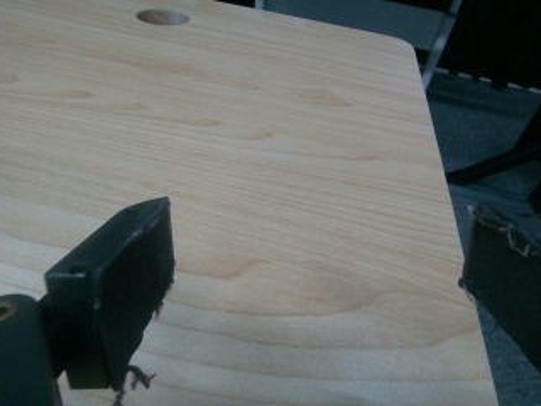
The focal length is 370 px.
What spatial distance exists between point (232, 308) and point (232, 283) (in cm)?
1.1

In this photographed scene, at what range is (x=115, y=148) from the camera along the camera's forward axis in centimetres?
19.9

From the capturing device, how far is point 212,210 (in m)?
0.173

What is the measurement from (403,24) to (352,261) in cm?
117.5

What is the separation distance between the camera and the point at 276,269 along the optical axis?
0.498 feet

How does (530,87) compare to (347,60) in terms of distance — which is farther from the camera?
(530,87)

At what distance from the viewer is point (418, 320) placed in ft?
0.464

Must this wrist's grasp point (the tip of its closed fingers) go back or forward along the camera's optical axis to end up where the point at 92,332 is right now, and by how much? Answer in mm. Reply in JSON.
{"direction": "back", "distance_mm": 47}

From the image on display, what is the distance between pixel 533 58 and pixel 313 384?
2106 mm

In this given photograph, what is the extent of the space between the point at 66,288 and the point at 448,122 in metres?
1.791

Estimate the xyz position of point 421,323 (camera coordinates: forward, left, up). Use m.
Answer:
(0.141, -0.059, -0.047)

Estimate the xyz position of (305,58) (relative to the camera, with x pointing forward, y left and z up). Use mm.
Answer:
(326, -31, 129)

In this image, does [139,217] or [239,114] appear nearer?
[139,217]

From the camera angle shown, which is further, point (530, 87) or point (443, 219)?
point (530, 87)

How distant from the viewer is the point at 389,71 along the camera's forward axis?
1.077ft

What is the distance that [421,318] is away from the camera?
0.467ft

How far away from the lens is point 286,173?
20.1cm

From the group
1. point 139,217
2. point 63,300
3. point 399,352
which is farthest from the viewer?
point 399,352

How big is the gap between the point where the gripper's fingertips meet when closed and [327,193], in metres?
0.083

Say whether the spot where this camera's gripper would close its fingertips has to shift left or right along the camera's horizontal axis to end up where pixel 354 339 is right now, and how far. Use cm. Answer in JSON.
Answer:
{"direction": "right", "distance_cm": 1.8}

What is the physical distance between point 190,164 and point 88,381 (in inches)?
5.47

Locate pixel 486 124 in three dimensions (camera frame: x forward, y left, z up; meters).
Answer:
(1.642, -0.987, 0.360)

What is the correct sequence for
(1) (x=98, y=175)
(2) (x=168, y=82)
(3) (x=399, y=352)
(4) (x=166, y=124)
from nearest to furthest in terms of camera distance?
(3) (x=399, y=352)
(1) (x=98, y=175)
(4) (x=166, y=124)
(2) (x=168, y=82)

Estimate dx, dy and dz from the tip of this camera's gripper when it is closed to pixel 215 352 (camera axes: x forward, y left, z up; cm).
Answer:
(1.1, 3.1, -4.4)

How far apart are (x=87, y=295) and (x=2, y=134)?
18.0 centimetres

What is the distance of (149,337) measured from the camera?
125mm

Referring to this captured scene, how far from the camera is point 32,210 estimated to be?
160 millimetres
